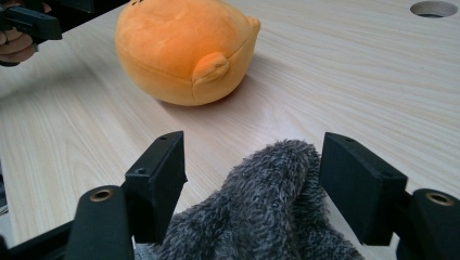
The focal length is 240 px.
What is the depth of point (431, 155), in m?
0.180
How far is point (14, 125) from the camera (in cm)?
30.9
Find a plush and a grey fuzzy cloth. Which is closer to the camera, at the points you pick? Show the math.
Plush: at (186, 39), depth ≈ 19.8 cm
Grey fuzzy cloth: at (259, 220), depth ≈ 10.0 cm
Compare the depths: 10.0 < 19.8
Closer to the camera: grey fuzzy cloth
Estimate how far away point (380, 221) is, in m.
0.071
